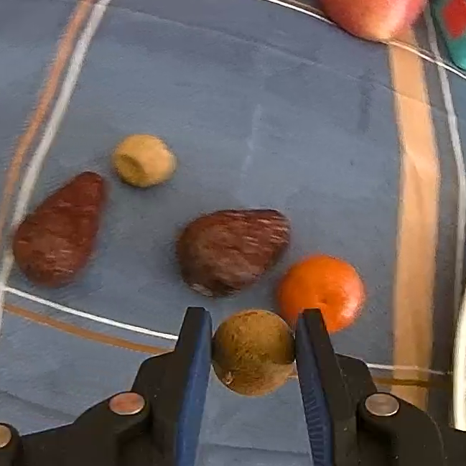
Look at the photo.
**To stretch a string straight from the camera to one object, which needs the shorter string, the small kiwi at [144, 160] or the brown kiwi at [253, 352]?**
the brown kiwi

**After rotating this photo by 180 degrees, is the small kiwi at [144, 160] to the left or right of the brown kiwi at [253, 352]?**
right

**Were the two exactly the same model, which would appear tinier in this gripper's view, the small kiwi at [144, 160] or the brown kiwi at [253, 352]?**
the small kiwi

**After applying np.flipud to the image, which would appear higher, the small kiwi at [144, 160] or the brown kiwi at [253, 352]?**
the brown kiwi

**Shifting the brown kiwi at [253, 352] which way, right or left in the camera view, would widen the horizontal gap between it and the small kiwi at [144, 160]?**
right

